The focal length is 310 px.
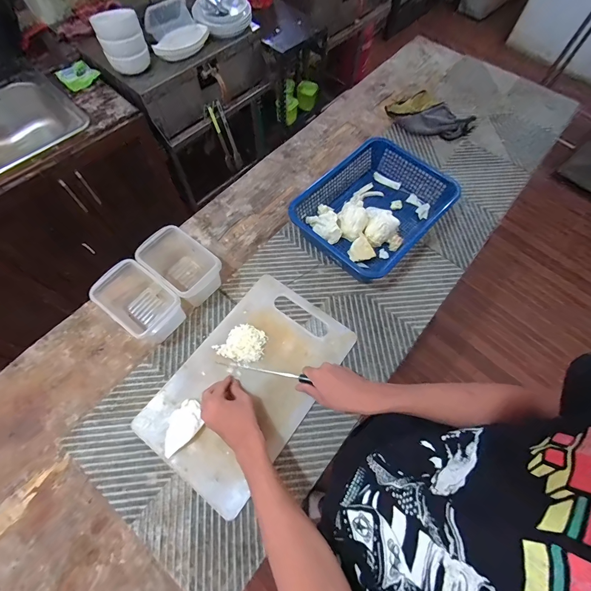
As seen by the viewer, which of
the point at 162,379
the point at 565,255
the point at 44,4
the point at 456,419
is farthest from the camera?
the point at 565,255

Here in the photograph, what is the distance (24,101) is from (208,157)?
66.9cm

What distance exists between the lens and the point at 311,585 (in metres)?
0.35

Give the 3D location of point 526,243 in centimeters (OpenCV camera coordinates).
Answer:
(136.0, -30.7, 183.8)

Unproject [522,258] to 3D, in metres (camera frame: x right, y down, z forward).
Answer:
(1.325, -0.215, 1.821)

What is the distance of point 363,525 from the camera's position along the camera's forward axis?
0.40 metres

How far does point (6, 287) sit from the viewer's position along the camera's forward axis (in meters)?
1.14

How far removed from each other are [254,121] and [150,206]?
0.64 m

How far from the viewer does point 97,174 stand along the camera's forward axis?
1.07m

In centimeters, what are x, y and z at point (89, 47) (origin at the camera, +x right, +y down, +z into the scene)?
(-78.8, -94.9, 119.2)

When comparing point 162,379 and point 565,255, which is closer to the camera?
point 162,379

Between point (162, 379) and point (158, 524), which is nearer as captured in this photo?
point (158, 524)

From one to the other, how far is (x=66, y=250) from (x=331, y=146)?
3.526 feet

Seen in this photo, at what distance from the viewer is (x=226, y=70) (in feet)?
3.89

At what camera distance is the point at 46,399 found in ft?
1.94

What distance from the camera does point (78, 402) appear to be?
0.59 metres

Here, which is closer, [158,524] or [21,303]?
[158,524]

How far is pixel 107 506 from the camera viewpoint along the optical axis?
0.53 meters

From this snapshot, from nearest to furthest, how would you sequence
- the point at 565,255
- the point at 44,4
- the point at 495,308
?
1. the point at 44,4
2. the point at 495,308
3. the point at 565,255

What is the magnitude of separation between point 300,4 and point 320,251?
1.24 metres

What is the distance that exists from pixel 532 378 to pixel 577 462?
1.65 meters

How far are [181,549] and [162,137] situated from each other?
1.28 meters

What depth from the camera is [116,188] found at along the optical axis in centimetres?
114.3
